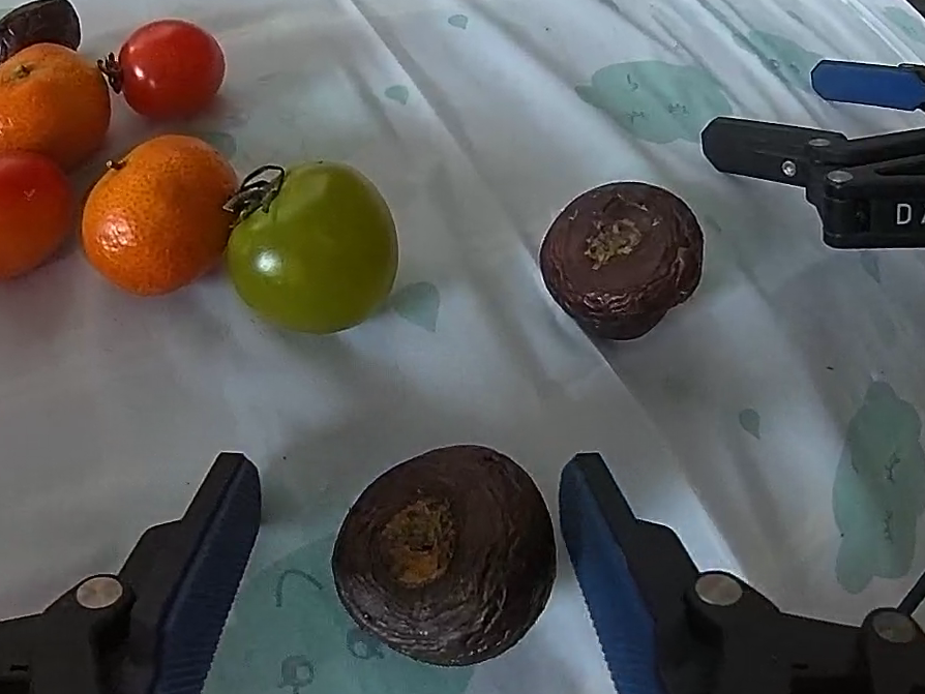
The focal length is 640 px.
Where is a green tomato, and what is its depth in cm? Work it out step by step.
Location: (316, 246)
Edges: (300, 330), (328, 162)
Apparent span = sqrt((328 - 300)^2 + (330 - 162)^2) = 170 px
True span ≈ 3.5 cm
Distance = focal length * true span / apparent span = 640 * 3.5 / 170 = 13.2 cm
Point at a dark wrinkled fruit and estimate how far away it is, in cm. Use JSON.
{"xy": [443, 564], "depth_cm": 9.9}
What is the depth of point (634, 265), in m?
0.14
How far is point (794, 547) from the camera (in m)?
0.13
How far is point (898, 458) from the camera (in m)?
0.15
